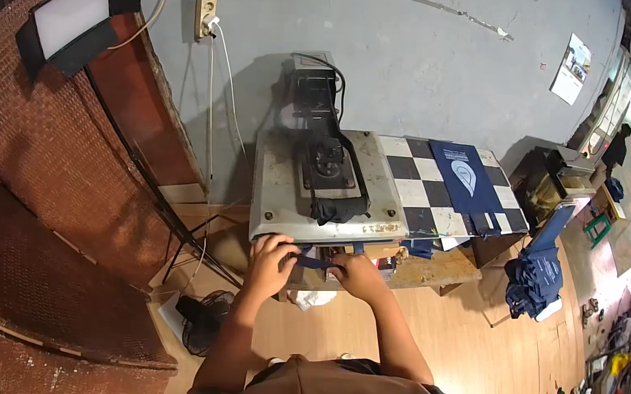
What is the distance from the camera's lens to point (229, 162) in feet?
4.485

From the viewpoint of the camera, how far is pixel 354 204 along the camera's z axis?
50.5 centimetres

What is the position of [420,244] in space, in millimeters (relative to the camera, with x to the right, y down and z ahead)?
(596, 261, 1334)

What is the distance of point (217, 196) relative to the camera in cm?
162.3

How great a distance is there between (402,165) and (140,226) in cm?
126.8

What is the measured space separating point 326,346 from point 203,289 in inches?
31.76

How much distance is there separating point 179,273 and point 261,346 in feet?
2.344

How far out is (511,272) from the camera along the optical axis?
3.833 ft

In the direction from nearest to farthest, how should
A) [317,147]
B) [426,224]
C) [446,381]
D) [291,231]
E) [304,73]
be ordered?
[291,231] < [317,147] < [304,73] < [426,224] < [446,381]

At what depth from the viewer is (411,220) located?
0.862 meters

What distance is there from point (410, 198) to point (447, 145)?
19.40 inches

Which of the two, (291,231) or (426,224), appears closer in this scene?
(291,231)

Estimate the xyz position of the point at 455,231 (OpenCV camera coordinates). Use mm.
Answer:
(518, 119, 836)

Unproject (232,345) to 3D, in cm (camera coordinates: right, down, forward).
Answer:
(-13.8, 25.4, 36.7)

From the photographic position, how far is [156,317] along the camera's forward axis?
121.4 cm

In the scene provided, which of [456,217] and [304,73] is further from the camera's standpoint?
[456,217]

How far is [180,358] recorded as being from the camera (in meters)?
1.166

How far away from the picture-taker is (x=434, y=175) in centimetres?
99.6

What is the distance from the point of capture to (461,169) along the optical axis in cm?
104.8

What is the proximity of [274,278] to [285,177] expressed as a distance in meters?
0.273

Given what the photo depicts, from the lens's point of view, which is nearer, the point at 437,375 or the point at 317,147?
the point at 317,147

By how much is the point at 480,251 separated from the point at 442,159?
2.247ft

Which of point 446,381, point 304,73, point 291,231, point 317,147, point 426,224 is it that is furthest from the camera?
point 446,381
